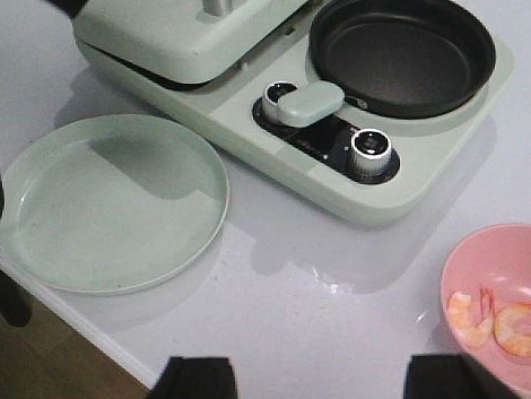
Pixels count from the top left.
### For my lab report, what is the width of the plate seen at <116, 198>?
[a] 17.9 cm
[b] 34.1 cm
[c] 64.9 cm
[a]

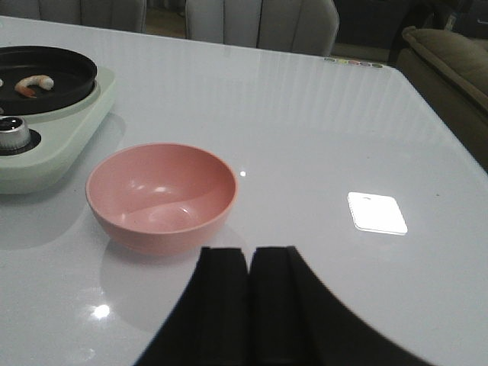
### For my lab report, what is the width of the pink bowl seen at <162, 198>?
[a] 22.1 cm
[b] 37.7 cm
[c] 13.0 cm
[c]

